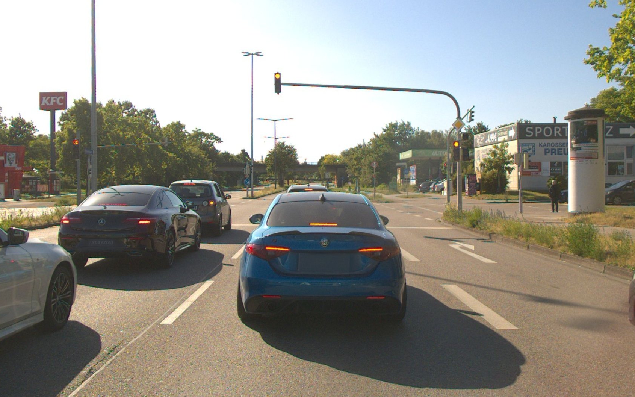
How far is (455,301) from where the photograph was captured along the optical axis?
8143 mm

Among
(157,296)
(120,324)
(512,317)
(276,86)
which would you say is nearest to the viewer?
(120,324)

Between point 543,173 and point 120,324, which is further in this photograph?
point 543,173

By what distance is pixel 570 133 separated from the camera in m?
24.4

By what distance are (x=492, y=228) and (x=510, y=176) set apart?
41820mm

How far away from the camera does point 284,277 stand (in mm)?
6122

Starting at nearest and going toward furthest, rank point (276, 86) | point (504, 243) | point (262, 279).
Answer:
point (262, 279)
point (504, 243)
point (276, 86)

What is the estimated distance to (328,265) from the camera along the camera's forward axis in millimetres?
6136

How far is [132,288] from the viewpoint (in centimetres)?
888

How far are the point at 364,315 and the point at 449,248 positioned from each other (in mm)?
8664

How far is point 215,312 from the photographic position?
7336 mm

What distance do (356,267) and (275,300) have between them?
868mm

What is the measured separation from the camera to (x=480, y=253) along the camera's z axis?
14.1 metres

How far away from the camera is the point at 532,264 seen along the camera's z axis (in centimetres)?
1230

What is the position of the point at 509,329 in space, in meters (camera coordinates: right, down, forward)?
(2.10, 1.36, 6.65)

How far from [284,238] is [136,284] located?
4029 millimetres

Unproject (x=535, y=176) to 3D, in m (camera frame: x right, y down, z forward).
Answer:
(20.51, -2.01, 56.81)

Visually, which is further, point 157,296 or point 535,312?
point 157,296

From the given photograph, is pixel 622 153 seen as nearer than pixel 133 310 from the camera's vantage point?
No

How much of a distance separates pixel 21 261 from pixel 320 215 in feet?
9.22

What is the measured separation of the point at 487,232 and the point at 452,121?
8230mm

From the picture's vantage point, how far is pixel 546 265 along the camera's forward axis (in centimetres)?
1228

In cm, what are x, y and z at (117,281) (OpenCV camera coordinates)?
(-314, 123, 959)
